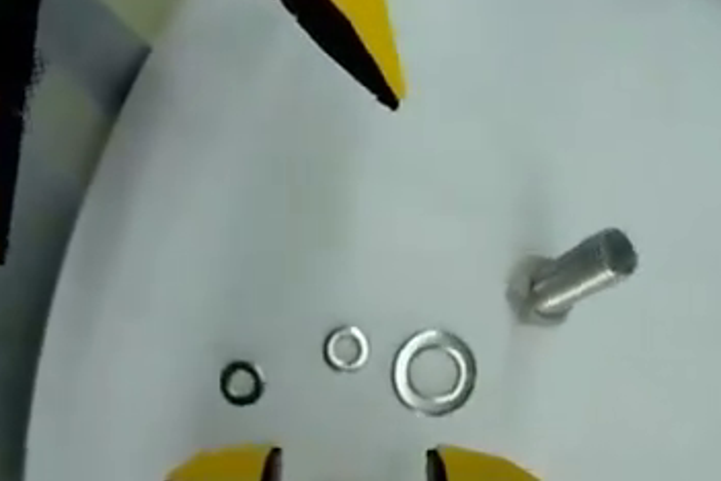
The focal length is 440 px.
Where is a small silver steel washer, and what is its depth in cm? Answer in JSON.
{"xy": [426, 342], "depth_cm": 18.1}
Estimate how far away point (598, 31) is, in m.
0.242
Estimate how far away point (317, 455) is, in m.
0.169
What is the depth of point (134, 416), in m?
0.173
